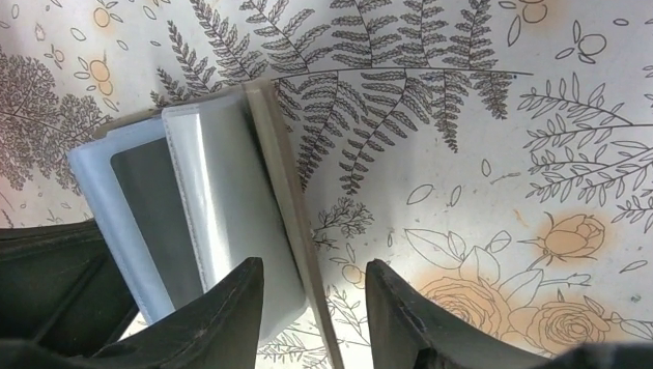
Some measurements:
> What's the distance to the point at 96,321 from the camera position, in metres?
0.172 m
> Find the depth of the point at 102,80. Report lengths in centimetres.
21.0 cm
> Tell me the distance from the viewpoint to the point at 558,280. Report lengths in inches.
6.5 in
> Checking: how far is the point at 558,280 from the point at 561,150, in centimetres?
5.0 cm
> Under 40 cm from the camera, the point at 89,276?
yep
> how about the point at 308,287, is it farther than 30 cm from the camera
nope
